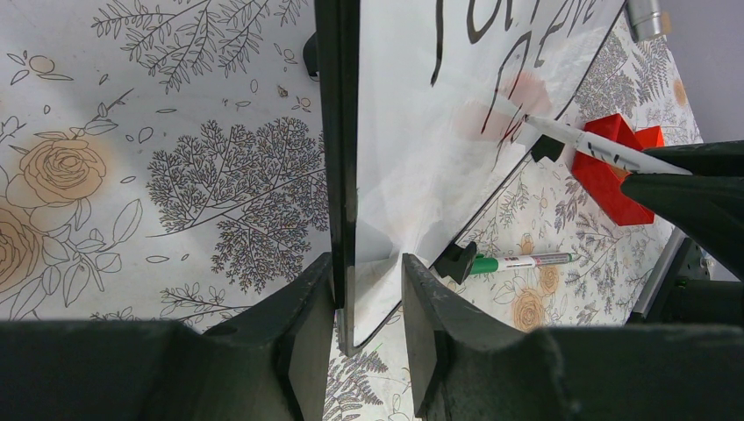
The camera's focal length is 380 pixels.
> Using screen coordinates where y increases downward, is the dy needed to move a cursor from the marker at 487,265 to the red block at 600,177 negative or positive?
negative
> If the picture loses rows of pixels from its bottom, does the marker at 487,265 outlast the red block at 600,177?
no
> To place a cup beside the marker at 487,265 on the side away from the red block at 600,177, should it go left or right of the marker at 487,265 in the image?
left
> Shifting the gripper to the camera's left: is that moving closer to the red block at 600,177?
no
> Which way, left or right, should the robot turn its wrist to bring the marker at 487,265 to the middle of the picture?
right
